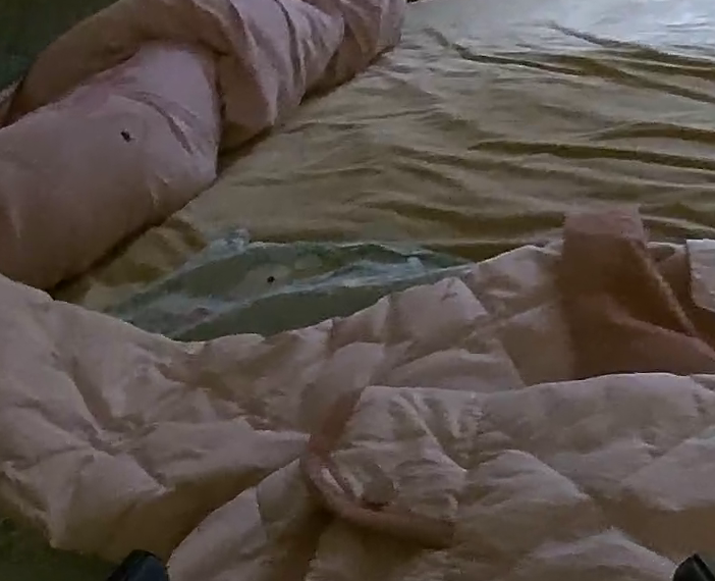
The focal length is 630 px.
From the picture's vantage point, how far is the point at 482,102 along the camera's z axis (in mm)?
772

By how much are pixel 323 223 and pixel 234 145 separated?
0.354m

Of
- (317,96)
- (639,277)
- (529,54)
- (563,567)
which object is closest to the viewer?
(563,567)

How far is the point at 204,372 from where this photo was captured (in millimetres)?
400

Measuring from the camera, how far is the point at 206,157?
2.686 ft

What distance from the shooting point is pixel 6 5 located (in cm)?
116.5

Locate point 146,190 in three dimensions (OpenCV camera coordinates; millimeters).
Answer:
(-260, -128, 735)

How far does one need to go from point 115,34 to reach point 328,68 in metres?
0.363

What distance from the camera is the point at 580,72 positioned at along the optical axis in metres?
0.780

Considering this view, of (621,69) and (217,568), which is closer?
(217,568)

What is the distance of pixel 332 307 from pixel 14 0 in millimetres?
1284

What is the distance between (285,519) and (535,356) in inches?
6.00

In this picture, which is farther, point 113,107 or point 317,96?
point 317,96

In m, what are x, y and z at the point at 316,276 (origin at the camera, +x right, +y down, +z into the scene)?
(-0.034, -0.012, 0.520)

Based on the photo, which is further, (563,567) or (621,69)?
(621,69)

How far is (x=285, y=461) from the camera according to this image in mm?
313

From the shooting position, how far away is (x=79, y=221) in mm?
679

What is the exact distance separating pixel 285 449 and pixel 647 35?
0.891m

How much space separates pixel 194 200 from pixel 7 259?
25.9cm

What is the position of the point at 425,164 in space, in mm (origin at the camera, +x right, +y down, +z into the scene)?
(69, -133, 647)

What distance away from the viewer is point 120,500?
0.314 meters

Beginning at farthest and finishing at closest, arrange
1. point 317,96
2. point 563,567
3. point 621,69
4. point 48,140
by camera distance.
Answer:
point 317,96 > point 621,69 > point 48,140 > point 563,567

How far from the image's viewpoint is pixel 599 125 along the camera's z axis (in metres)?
0.613
